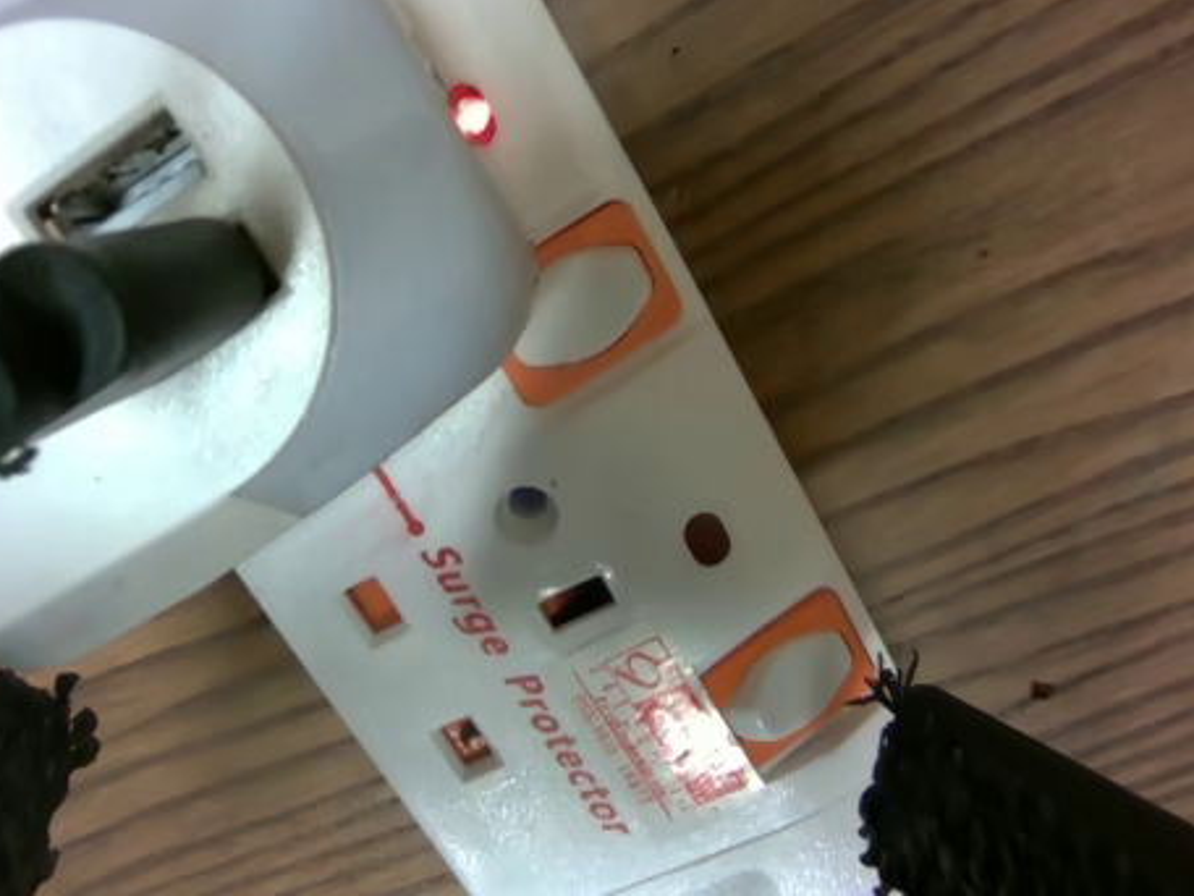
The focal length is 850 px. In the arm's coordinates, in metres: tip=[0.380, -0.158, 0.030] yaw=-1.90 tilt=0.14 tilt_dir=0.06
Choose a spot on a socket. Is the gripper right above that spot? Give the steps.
Socket: pixel (593, 606)
Where the gripper would land: (480, 674)
Gap right in the picture ≈ 0.014 m
Gap up in the picture ≈ 0.010 m
Picture right, in the arm's axes = (cos(yaw), sin(yaw)) = (cos(-1.90), sin(-1.90)) = (-0.323, -0.946)
Picture up, in the arm's axes = (-sin(yaw), cos(yaw)) = (0.946, -0.323)
Move = gap right · picture right + gap up · picture up = 0.014 · (-0.323, -0.946) + 0.010 · (0.946, -0.323) = (0.005, -0.016) m
New position = tip + move = (0.380, -0.158) + (0.005, -0.016) = (0.385, -0.174) m
Distance to move = √(0.005² + (-0.016)²) = 0.017 m
Lined up (within 0.02 m)? 0.017 < 0.02, so yes
